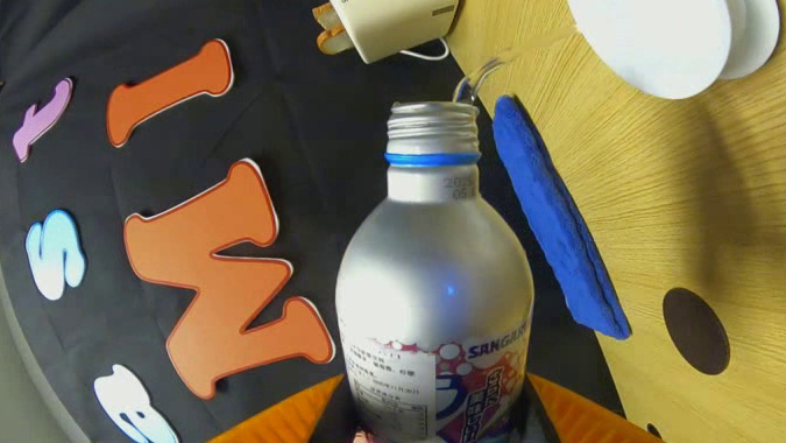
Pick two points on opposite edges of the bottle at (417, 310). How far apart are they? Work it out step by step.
Actual size ≈ 5.6 cm
Edges: (337, 310), (531, 310)
Size in pixels = 531 − 337 = 194 px
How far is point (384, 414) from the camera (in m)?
0.10
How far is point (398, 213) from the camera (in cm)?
10.5
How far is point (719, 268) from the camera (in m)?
0.20
